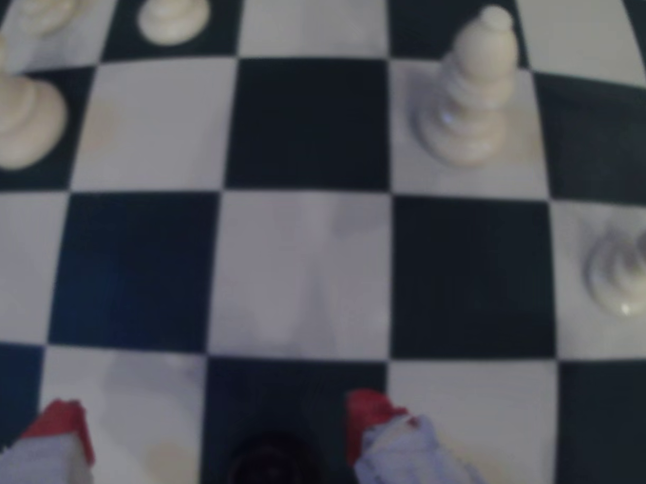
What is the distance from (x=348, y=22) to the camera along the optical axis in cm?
16.1

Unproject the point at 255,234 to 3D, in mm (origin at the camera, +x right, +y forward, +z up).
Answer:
(-15, 141, 2)

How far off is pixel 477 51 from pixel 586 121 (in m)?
0.055

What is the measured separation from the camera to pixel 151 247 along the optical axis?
0.140 metres

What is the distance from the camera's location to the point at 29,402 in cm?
12.8

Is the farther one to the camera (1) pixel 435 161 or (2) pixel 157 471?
(1) pixel 435 161

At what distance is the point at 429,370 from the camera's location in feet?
0.429

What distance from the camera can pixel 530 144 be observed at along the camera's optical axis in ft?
0.487

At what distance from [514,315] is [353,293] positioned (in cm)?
3.5

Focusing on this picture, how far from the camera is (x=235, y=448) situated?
0.125m

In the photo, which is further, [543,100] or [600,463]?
[543,100]

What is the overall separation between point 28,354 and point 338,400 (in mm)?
69

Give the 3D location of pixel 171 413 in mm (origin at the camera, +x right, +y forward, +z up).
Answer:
(-31, 128, -35)

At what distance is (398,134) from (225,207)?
0.043 metres

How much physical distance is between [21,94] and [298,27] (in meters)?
0.072

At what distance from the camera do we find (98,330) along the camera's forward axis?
134 millimetres

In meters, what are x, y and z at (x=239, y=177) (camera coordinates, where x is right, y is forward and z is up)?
(-0.019, 0.146, 0.015)

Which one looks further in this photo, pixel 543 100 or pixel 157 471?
pixel 543 100

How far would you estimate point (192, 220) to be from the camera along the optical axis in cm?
14.2

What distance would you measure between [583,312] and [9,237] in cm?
13.4

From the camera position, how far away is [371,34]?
16.0cm
